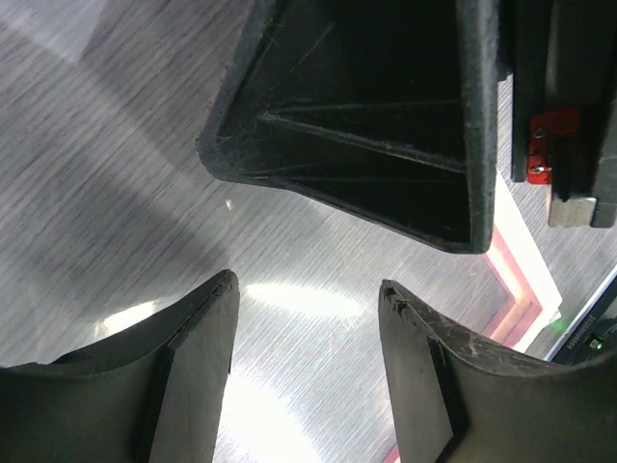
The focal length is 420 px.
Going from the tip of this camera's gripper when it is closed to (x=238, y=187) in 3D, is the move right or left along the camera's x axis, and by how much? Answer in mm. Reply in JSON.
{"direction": "left", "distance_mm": 23}

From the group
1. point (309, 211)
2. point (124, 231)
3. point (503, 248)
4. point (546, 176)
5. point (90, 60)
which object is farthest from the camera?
point (503, 248)

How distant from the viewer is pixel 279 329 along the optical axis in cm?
18.0

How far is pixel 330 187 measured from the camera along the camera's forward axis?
103 millimetres

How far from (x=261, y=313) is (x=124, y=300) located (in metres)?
0.054

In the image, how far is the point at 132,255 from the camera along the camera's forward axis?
138mm

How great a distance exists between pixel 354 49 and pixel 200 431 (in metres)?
0.094

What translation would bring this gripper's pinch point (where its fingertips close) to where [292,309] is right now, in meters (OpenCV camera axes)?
(-0.005, 0.015, 0.031)

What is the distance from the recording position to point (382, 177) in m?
0.096

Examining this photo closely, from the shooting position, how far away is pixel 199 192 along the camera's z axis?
14.2 cm

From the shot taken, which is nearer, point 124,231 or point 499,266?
point 124,231

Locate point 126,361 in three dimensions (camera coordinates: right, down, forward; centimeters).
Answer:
(-3.1, 2.2, 7.1)

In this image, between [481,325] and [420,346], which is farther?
[481,325]

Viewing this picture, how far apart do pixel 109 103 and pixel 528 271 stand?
0.802 feet

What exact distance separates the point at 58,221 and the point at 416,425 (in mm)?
112

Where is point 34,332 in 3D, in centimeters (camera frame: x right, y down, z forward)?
(-8.6, 3.2, 13.1)

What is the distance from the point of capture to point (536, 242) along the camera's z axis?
0.263 m

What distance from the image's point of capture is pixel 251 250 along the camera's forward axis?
0.160 m

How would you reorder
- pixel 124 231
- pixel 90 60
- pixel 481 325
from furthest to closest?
pixel 481 325
pixel 124 231
pixel 90 60

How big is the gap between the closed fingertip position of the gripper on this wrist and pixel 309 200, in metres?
0.035

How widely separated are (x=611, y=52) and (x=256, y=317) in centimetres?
14.5

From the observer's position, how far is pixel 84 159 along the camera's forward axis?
0.121 m

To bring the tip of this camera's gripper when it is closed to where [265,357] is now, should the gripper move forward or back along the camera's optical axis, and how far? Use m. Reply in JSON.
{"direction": "forward", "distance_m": 0.033}

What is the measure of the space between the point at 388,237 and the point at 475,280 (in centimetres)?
8.1

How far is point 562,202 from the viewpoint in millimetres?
71

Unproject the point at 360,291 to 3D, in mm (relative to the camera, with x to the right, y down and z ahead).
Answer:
(25, 29, 198)

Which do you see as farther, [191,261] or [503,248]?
[503,248]
